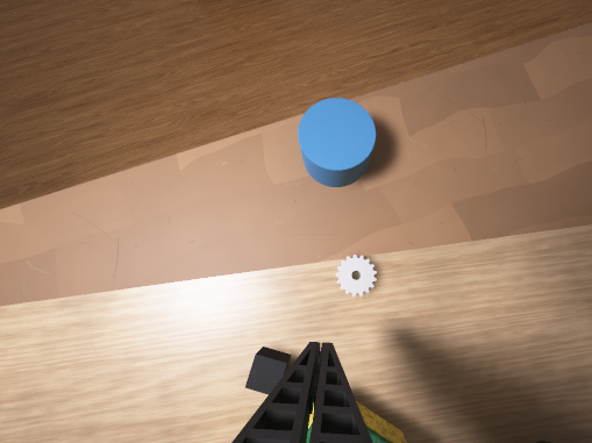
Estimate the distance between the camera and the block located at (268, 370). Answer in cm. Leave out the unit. 19.8
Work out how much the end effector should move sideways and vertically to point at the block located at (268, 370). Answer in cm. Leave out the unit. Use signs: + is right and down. (-4.2, 4.8)
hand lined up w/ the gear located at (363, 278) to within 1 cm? No.
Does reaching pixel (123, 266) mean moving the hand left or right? left
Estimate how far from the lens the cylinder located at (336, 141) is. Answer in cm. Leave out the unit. 21.2
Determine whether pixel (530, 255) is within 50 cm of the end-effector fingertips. Yes.
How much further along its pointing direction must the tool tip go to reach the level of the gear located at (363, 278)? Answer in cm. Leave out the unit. 8.5
